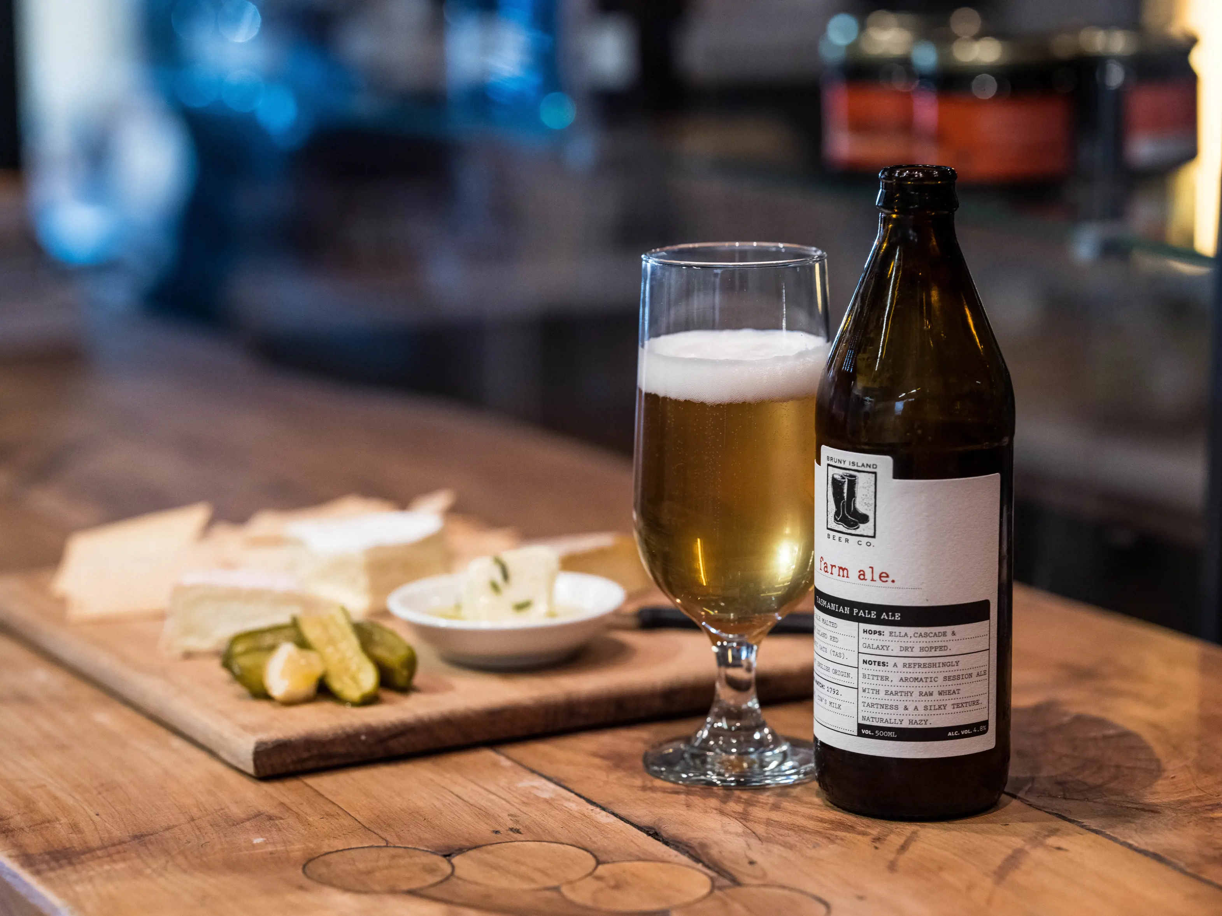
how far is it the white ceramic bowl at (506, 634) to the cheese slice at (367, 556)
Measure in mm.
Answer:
Around 111 mm, point to point.
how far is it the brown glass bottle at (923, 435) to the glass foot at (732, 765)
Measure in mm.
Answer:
Around 161 mm, point to point.
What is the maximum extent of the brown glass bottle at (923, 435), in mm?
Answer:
Roughly 227 mm at its longest.
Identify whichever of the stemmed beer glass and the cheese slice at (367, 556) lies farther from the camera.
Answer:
The more distant is the cheese slice.
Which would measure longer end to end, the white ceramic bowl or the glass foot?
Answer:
The white ceramic bowl is bigger.
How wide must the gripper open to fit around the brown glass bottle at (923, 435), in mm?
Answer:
Close to 65 mm.
